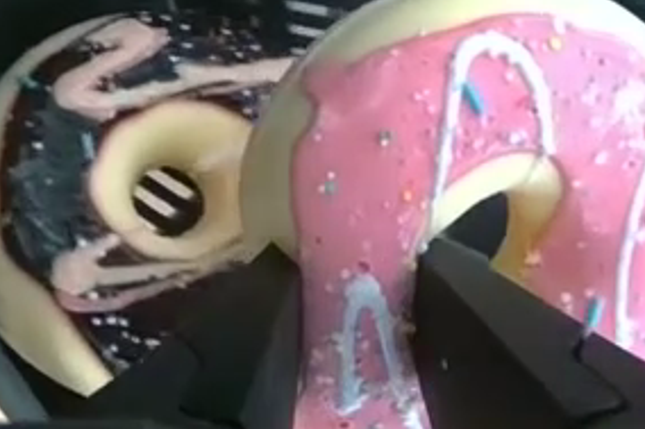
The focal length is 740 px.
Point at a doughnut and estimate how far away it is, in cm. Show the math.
Location: (119, 112)
Opposite edges: (54, 380), (147, 15)
Size in pixels = sqrt((147 - 54)^2 + (380 - 15)^2) = 377 px
True size: about 6.8 cm
Distance from the camera = focal length * true size / size in pixels = 740 * 6.8 / 377 = 13.3 cm
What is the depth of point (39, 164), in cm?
12.5
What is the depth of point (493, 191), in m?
0.10
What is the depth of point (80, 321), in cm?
12.3
